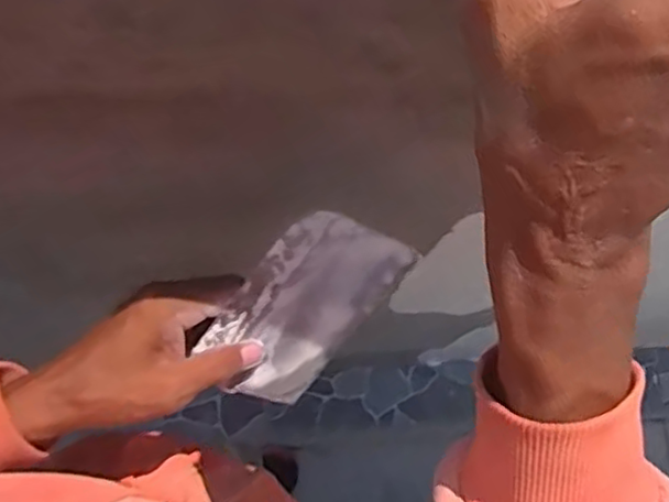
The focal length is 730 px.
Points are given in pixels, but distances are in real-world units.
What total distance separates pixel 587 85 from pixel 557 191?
0.032 metres

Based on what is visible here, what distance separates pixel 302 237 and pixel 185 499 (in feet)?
0.681

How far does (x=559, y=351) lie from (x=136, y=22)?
0.699 ft

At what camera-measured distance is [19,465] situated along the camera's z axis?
0.426 m

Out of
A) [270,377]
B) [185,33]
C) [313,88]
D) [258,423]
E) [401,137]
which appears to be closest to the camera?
[185,33]

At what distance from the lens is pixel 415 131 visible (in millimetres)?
419

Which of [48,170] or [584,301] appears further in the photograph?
[48,170]

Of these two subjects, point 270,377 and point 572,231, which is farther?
point 270,377

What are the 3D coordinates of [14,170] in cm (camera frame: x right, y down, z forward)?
(-18.4, -4.8, 44.9)

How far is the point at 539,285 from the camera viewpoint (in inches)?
8.40

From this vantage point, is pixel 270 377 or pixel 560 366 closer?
pixel 560 366

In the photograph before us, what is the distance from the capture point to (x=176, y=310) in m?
0.429

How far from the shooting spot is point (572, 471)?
0.238m

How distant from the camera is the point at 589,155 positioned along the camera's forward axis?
0.611 feet

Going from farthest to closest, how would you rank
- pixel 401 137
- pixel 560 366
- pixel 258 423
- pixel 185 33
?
pixel 258 423 → pixel 401 137 → pixel 185 33 → pixel 560 366

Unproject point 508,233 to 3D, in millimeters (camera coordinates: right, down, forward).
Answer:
(52, -5, 212)

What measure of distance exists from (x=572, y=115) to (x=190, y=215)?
39.6 cm

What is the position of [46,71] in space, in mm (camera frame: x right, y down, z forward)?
(-128, -81, 344)

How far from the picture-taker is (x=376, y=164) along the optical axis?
1.507 feet

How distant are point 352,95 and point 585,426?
0.214m

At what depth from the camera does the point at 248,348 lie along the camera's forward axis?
459 millimetres

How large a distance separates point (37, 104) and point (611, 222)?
0.953 ft

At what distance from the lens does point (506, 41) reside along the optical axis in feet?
0.636
